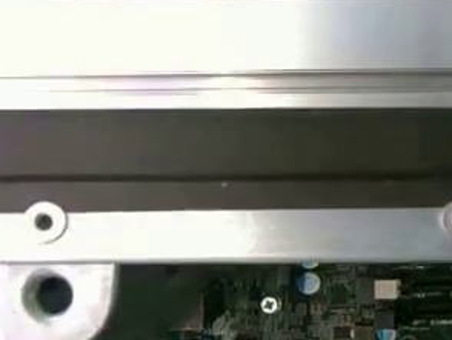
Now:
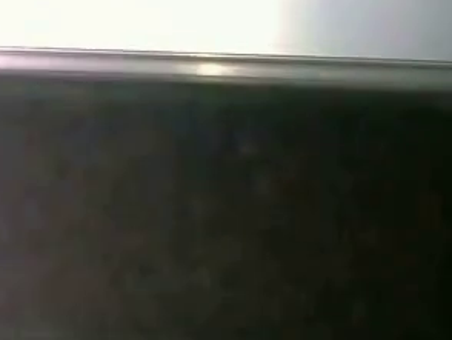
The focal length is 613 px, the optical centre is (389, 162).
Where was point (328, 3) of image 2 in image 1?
out of view
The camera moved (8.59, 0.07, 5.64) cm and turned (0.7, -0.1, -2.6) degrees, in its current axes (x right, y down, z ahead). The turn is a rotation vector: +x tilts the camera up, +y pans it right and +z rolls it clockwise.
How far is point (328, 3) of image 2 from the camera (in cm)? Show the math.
Same point in image 1: out of view, so can't triangulate
Estimated depth ≈ 20.0 cm
